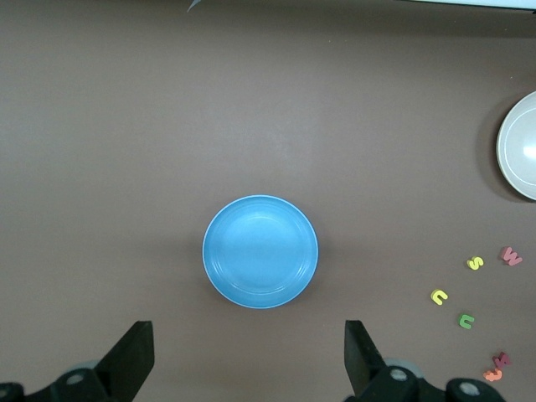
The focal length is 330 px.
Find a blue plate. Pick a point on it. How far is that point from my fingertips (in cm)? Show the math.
Where the fingertips would meet: at (250, 327), depth ~ 16.4 cm
Blue plate: at (260, 243), depth ~ 57.2 cm
Forward = object depth - fingertip depth = 57.2 - 16.4 = 40.8 cm
Right of the fingertips ~ -0.8 cm
Down from the fingertips ~ 0.6 cm
Distance = sqrt(forward**2 + right**2 + down**2) = sqrt(40.8**2 + (-0.8)**2 + 0.6**2) = 40.8 cm
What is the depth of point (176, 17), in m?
0.546
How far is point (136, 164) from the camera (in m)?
0.563
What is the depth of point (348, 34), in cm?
55.4
